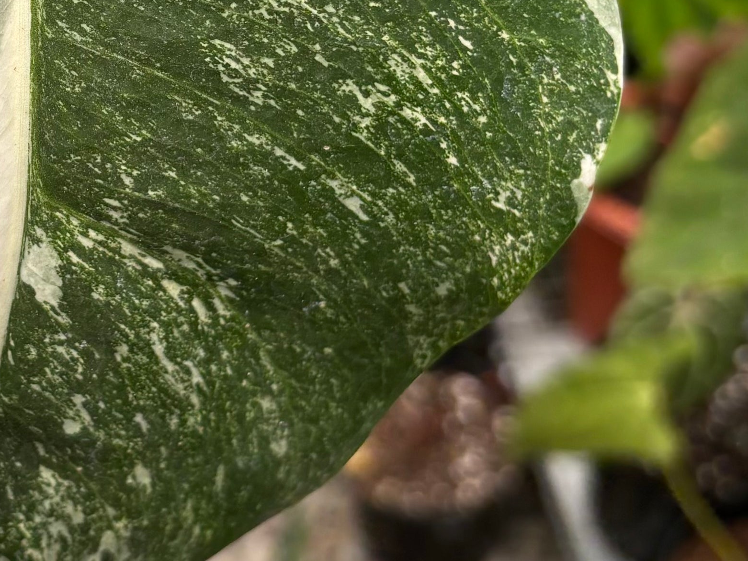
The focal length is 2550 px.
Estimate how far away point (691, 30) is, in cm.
89.0
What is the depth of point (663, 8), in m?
0.883
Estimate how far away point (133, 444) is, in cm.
45.7
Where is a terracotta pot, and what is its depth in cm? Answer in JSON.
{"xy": [600, 264], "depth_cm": 97.8}
